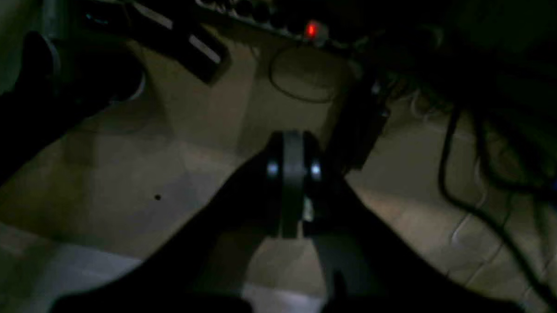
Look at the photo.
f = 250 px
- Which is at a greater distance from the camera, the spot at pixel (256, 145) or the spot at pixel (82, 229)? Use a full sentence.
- Between the spot at pixel (256, 145) and the spot at pixel (82, 229), the more distant from the lens is the spot at pixel (82, 229).
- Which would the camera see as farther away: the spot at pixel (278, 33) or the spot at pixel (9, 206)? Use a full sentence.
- Given the spot at pixel (278, 33) and the spot at pixel (9, 206), the farther one from the lens is the spot at pixel (9, 206).
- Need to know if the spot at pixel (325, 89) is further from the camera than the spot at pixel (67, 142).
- No
